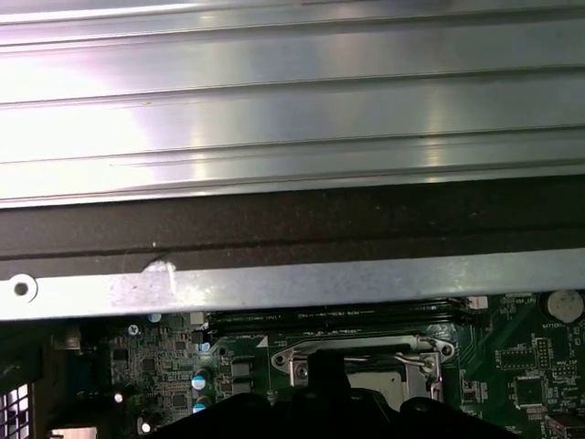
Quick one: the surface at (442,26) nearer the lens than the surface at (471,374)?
No
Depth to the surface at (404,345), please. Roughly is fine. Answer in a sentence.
I'd say 201 millimetres.
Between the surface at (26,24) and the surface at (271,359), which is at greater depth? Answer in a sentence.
The more distant is the surface at (26,24).
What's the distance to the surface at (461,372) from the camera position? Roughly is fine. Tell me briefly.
202 millimetres or so.
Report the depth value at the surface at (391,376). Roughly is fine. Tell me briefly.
Depth: 195 millimetres.
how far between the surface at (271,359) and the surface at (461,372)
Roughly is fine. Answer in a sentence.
The distance is about 107 millimetres.
